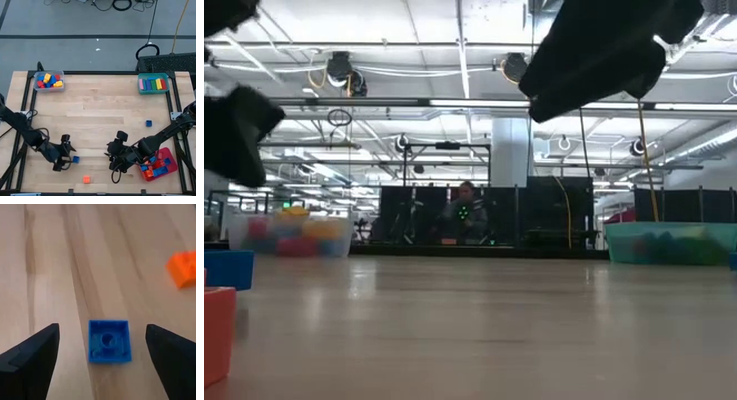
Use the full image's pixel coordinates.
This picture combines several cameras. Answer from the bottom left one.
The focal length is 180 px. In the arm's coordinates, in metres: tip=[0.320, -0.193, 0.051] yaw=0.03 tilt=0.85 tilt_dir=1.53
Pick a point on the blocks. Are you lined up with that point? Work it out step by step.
Blocks: at (109, 342)
Spot straight below the gripper: (96, 348)
Gap right in the picture ≈ 0.011 m
Gap up in the picture ≈ 0.006 m
Picture right, in the arm's axes = (cos(yaw), sin(yaw)) = (cos(0.03), sin(0.03)) = (1.000, 0.030)
Picture up, in the arm's axes = (-sin(yaw), cos(yaw)) = (-0.030, 1.000)
Move = gap right × picture right + gap up × picture up = 0.011 × (1.000, 0.030) + 0.006 × (-0.030, 1.000) = (0.011, 0.006) m
Target = tip + move = (0.320, -0.193) + (0.011, 0.006) = (0.331, -0.187) m
Length of the move = √(0.011² + 0.006²) = 0.013 m
Lined up (within 0.02 m)? 0.013 < 0.02, so yes
